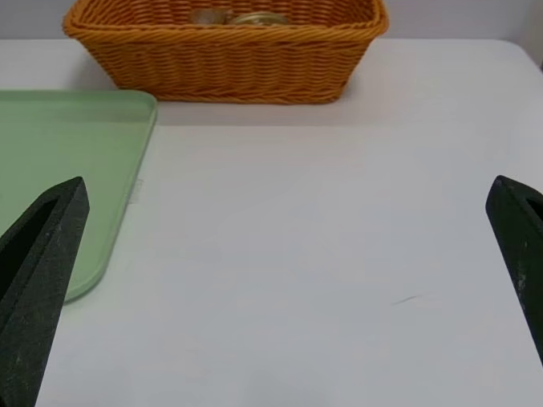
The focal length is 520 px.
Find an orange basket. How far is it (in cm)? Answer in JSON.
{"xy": [167, 57], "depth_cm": 47.0}
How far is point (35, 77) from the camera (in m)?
0.57
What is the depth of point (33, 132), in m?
0.47
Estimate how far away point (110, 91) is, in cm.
51.2
